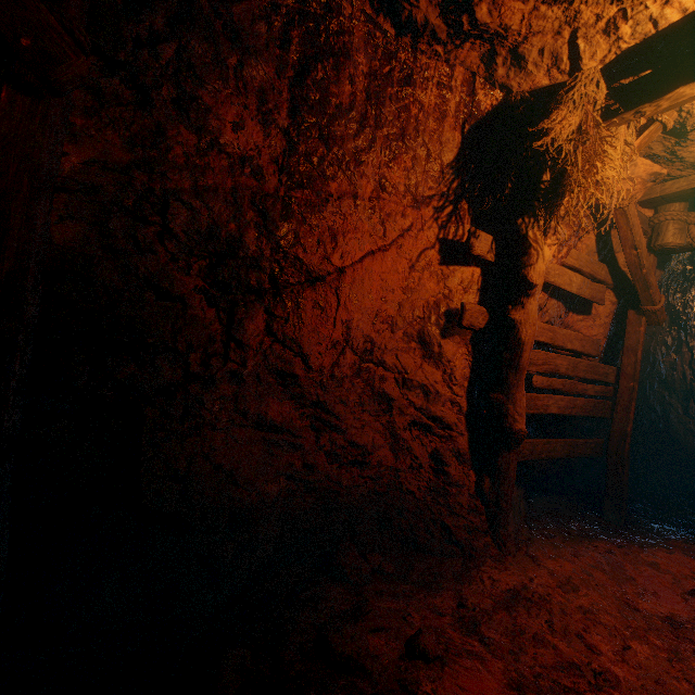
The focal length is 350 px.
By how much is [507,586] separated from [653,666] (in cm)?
88

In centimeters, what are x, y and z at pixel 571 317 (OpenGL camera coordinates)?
(312, 41, -483)

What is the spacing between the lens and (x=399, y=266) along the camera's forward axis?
328cm

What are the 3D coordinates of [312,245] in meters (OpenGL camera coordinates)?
(-0.28, 0.79, -2.72)

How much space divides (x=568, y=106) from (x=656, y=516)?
582 centimetres

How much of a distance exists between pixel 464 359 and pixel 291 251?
1.97 metres

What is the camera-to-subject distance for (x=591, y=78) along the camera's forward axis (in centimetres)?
313

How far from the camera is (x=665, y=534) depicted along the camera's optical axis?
4.34 m

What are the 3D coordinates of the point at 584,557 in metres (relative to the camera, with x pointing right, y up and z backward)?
(2.38, -2.11, -3.49)

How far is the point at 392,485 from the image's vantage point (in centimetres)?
340

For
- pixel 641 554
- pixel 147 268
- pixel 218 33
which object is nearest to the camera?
pixel 147 268

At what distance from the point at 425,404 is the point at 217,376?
1.98 metres

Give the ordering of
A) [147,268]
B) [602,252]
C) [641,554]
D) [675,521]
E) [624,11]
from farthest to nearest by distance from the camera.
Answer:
[675,521] → [602,252] → [641,554] → [624,11] → [147,268]

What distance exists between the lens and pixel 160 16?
86.0 inches

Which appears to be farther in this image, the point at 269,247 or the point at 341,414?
the point at 341,414

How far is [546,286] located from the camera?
4180 millimetres

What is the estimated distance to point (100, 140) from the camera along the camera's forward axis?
202cm

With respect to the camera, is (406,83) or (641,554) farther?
(641,554)

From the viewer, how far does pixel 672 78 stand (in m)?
2.73

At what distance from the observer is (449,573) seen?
2.93 m

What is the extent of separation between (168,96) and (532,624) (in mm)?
4297

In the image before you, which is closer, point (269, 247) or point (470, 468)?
point (269, 247)

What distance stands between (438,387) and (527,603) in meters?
1.79
